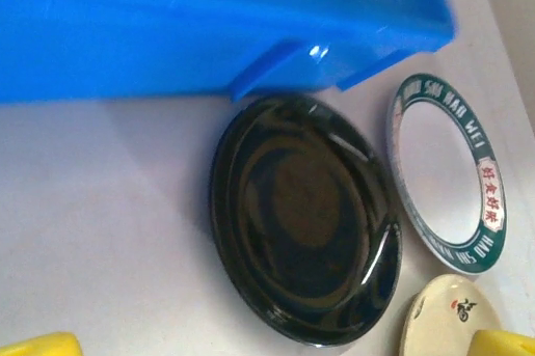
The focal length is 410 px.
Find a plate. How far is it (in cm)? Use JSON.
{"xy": [306, 229], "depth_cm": 24.6}
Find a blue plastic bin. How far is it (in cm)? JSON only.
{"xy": [34, 25], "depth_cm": 11.4}
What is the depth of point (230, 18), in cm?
13.1
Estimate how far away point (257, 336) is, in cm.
21.5
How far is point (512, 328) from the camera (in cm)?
38.7
